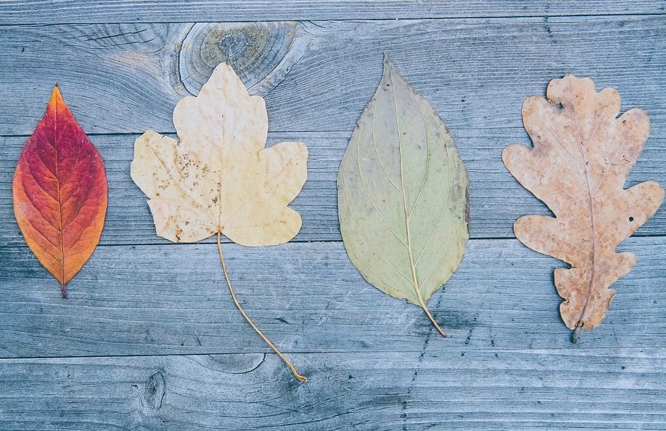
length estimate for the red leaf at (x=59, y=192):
2.5 in
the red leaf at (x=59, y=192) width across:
1.1 in
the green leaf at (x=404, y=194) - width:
1.6 in
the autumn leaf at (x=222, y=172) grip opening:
2.0 in
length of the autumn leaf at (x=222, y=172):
3.7 in
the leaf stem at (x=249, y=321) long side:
2.1 in
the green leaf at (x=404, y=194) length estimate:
3.5 in
